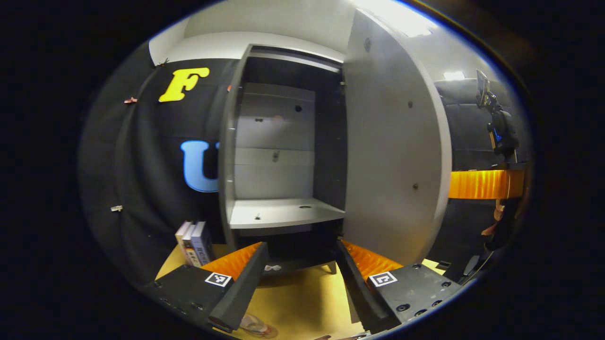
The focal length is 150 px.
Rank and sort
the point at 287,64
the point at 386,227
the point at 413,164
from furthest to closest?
the point at 287,64 → the point at 386,227 → the point at 413,164

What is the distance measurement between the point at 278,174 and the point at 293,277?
515 millimetres

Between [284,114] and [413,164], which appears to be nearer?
[413,164]

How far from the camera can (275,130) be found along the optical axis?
640 millimetres

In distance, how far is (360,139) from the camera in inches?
15.37

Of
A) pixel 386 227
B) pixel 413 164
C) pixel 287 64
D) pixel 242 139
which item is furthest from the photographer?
pixel 242 139

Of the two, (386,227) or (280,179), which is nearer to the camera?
(386,227)

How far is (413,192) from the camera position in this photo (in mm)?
234

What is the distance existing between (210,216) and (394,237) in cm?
84.0

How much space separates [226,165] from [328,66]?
0.519 metres

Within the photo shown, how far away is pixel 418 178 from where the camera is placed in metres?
0.226

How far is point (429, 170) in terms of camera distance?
0.201 meters

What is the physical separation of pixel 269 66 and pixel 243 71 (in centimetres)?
12.8

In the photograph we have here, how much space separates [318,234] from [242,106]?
0.732 meters

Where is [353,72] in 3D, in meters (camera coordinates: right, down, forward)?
(0.175, -0.377, 0.373)

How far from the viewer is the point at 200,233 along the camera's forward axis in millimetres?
380

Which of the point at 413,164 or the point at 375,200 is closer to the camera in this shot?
the point at 413,164

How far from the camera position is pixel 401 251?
0.764 feet

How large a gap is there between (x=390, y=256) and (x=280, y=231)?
0.509 m

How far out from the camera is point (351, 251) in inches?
4.45

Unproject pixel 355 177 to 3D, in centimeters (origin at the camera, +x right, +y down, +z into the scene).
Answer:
(15.6, 1.8, 41.1)

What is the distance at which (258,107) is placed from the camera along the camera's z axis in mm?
605

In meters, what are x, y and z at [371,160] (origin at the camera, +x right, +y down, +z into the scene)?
(0.178, -0.034, 0.353)
